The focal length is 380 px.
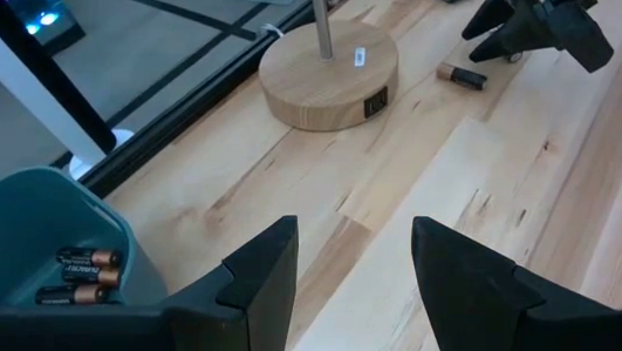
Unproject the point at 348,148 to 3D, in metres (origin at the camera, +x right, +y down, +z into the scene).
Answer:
(0.034, -0.024, 0.343)

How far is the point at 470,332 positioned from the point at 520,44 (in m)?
0.348

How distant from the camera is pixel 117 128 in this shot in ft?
5.636

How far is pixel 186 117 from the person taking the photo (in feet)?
1.276

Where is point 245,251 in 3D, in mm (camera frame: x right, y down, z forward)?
(-14, 17, 83)

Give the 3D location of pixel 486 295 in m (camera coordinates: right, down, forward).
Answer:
(0.031, 0.021, 0.065)

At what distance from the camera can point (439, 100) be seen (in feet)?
1.193

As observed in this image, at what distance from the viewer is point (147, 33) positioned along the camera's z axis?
2206 mm

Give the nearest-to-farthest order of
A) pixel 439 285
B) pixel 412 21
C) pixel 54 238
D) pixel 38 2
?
pixel 439 285, pixel 54 238, pixel 412 21, pixel 38 2

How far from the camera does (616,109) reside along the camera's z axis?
0.324 m

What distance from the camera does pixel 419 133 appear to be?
1.120 feet

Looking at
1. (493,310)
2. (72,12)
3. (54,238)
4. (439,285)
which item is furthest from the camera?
(72,12)

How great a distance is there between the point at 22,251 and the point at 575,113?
46.9cm

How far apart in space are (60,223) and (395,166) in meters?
0.272

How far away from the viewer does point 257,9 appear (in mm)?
2182

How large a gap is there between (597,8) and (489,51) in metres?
0.174

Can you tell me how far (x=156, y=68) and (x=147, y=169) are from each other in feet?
5.928

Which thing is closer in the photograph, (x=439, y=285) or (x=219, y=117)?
(x=439, y=285)

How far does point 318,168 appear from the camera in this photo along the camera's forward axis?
1.099ft

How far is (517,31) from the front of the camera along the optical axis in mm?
331

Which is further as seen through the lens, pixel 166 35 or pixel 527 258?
pixel 166 35

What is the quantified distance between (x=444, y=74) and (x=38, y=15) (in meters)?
2.558

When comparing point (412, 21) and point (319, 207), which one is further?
point (412, 21)
